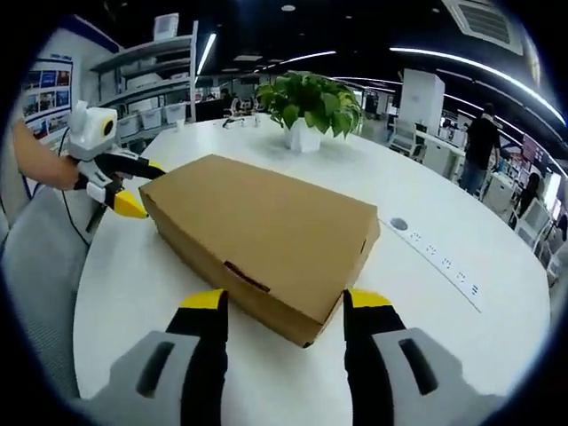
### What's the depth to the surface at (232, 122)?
Roughly 1.158 m.

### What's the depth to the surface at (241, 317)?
Roughly 0.174 m.

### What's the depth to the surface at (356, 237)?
Roughly 0.149 m.

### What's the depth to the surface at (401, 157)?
Roughly 0.745 m.

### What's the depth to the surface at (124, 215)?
Roughly 0.167 m.

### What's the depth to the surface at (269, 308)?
Roughly 0.121 m.

